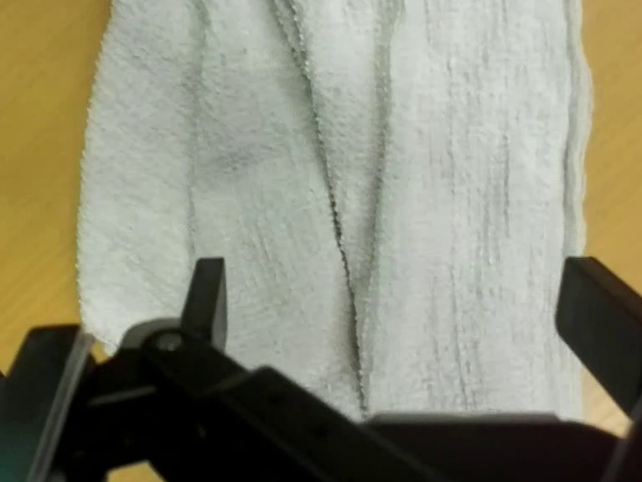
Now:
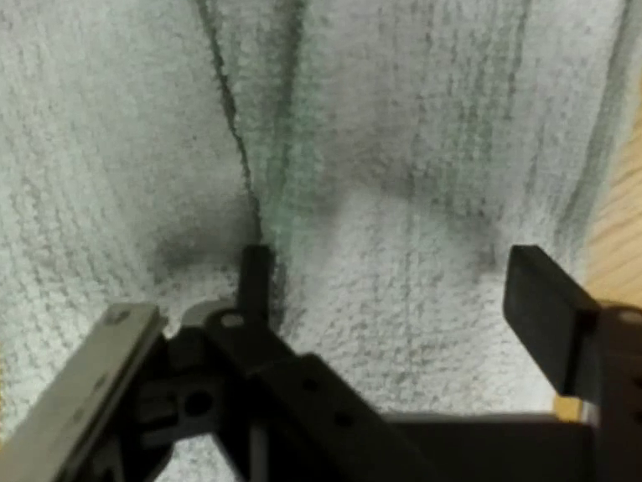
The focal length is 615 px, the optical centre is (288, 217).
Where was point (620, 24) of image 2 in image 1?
[571, 184]
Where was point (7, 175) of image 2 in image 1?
hidden
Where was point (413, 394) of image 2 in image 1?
hidden
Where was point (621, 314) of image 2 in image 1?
on the gripper
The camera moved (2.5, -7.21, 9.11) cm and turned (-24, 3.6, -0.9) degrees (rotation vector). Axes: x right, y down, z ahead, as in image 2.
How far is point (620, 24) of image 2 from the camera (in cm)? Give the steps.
Match in image 1: (571, 184)
Lens distortion: small
Without the rotation = (571, 184) rotated by (24, -3.6, 0.9) degrees = (558, -87)
Disparity in y = -87 − 24 = -111 px
Pixels from centre = -87 − 217 = -304 px
Depth = (focal length × move down − pixels from centre × move ahead) / disparity = (615 × (-7.21) − (-304) × 9.11) / (-111) = (-4434.15 − (-2769.44)) / (-111) = -1664.71 / (-111) = 15.0 cm
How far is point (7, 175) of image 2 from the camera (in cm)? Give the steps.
Match in image 1: hidden, so can't triangulate
Depth ≈ 16.5 cm
